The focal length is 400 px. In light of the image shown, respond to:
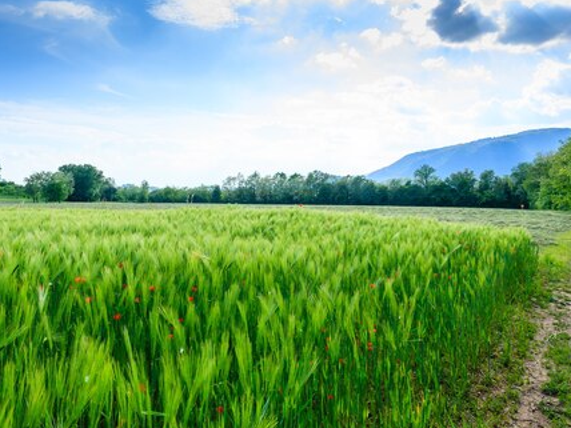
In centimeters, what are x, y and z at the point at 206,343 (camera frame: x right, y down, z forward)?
(-40, 65, 206)

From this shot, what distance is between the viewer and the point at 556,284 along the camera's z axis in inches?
428

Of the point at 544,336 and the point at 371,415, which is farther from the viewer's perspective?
the point at 544,336

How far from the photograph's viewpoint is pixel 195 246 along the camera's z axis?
4.97 meters

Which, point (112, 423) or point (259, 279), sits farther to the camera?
point (259, 279)

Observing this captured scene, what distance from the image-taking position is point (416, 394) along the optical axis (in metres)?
3.80

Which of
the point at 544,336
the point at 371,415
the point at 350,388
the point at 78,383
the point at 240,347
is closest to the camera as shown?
the point at 78,383

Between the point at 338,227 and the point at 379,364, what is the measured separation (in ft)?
24.5

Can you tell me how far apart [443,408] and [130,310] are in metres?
2.74

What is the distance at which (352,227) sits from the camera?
10493 mm

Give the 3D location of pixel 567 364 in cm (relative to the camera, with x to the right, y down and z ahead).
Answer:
(375, 200, 577)

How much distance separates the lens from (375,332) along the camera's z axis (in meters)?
3.21

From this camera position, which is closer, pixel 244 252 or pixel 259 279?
pixel 259 279

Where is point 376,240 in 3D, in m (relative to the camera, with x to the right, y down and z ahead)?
(1.50, 0.44, 6.87)

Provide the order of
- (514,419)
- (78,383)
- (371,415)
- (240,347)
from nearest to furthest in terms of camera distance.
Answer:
(78,383) → (240,347) → (371,415) → (514,419)

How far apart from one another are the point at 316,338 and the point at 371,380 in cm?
81

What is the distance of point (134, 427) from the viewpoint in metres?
1.58

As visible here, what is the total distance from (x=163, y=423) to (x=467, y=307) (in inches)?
161

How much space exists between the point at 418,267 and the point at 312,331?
2769 millimetres

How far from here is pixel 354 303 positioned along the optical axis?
3.08m

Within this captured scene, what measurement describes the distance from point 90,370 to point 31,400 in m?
0.22

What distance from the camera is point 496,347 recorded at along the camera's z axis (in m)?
6.04

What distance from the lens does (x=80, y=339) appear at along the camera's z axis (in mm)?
2011
